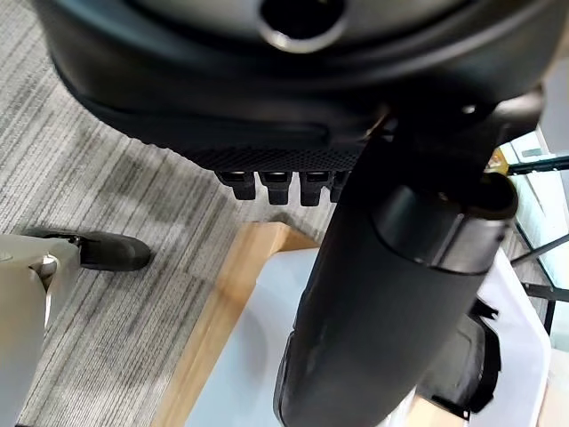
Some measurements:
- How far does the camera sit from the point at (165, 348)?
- I'd estimate 21.8 inches.
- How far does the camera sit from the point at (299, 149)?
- 2.8 inches, roughly.
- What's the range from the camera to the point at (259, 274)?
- 18.2 inches, roughly.
